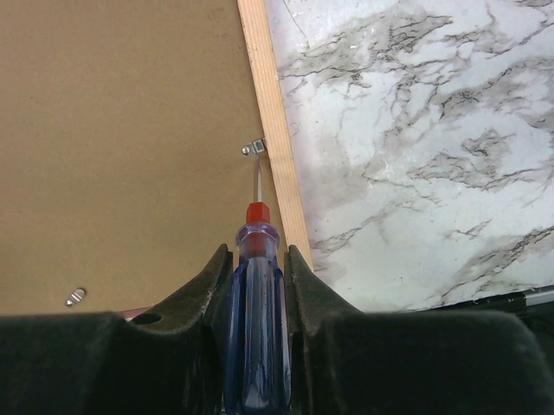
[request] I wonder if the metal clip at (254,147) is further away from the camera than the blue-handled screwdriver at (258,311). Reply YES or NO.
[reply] YES
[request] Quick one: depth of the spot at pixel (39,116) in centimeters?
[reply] approximately 22.1 centimetres
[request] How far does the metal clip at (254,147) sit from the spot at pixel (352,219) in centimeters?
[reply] approximately 8.9 centimetres
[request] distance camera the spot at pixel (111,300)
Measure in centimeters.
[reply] approximately 26.1 centimetres
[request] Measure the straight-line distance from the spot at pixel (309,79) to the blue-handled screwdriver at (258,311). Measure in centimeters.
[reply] approximately 16.5 centimetres
